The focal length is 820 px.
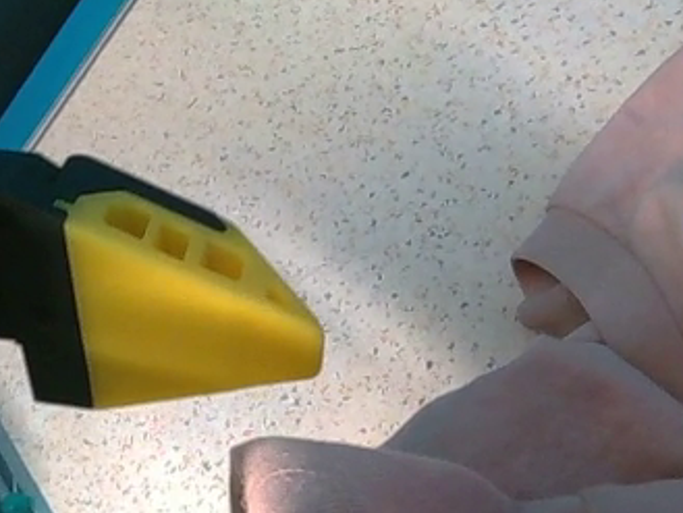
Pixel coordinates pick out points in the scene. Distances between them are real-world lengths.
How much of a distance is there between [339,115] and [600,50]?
0.433ft

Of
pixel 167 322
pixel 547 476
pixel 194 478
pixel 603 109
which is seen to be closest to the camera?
pixel 167 322

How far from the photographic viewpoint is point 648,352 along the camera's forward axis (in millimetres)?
248

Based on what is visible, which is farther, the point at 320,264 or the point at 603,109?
the point at 320,264

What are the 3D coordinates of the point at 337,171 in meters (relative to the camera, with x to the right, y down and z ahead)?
(-0.003, -0.042, 0.415)

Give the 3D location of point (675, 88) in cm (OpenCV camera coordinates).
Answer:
(12.1, -6.1, 31.0)

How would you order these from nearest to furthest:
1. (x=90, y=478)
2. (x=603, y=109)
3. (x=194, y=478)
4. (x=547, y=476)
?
(x=547, y=476)
(x=603, y=109)
(x=194, y=478)
(x=90, y=478)

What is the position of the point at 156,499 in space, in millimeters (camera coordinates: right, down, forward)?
(-92, 120, 390)

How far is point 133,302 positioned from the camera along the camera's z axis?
0.583 ft

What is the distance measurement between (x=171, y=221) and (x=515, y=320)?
0.185 metres

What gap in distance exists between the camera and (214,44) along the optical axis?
0.517 meters

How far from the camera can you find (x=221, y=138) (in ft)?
1.561

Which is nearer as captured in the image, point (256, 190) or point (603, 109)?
point (603, 109)

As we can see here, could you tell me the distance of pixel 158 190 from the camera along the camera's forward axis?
18.7 cm

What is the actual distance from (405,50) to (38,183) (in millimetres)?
282

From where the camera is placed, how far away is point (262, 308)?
17.7 cm

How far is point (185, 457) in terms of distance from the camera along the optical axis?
1.282ft

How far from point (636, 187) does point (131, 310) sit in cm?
19.0

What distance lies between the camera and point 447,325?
34.4 cm

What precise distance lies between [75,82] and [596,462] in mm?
488

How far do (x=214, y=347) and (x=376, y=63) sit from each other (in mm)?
278

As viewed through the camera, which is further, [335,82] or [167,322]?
[335,82]

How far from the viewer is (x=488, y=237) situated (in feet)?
1.151
